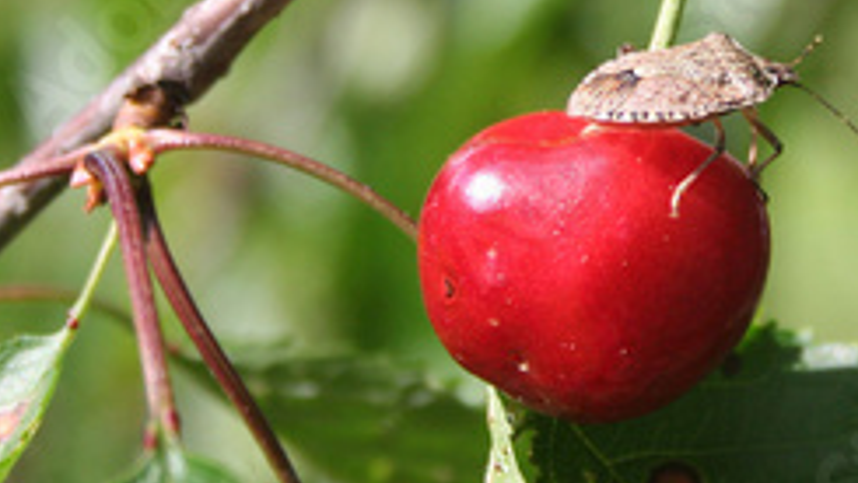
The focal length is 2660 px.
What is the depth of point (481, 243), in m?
0.157
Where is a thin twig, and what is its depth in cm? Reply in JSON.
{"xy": [250, 421], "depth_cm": 15.6}
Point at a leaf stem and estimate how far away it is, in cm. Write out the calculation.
Position in the image: (138, 288)
Edge pixels: (110, 148), (169, 435)
Apparent size = sqrt((169 - 110)^2 + (435 - 148)^2) = 293 px
Real size ≈ 1.8 cm
Depth = focal length * real size / apparent size = 2660 * 1.8 / 293 = 16.3 cm
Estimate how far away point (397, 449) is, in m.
0.193
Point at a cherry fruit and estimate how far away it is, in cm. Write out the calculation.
Position in the image: (590, 264)
Edge pixels: (418, 250), (761, 274)
Apparent size = sqrt((761 - 418)^2 + (274 - 250)^2) = 344 px
Real size ≈ 2.0 cm
Depth = focal length * real size / apparent size = 2660 * 2.0 / 344 = 15.5 cm
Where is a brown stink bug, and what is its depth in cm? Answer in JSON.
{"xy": [695, 92], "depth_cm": 15.6}
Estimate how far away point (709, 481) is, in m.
0.169
